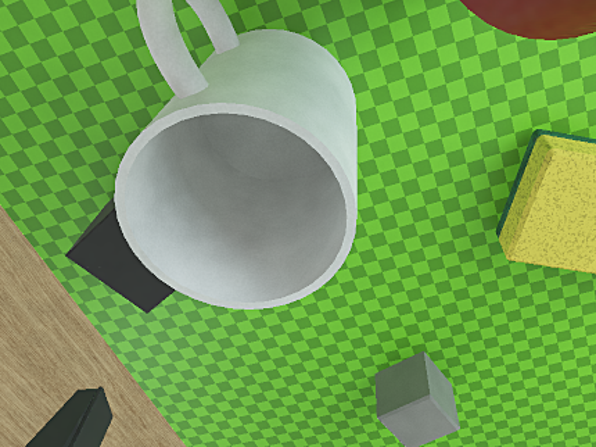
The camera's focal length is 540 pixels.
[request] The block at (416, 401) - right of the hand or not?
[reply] Yes
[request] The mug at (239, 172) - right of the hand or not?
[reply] No
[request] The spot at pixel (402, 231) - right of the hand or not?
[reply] Yes
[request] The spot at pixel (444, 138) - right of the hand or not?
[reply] Yes
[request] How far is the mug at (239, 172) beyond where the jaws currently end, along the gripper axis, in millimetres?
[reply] 153 millimetres
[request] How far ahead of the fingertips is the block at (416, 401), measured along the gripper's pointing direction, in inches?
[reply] 4.8 inches
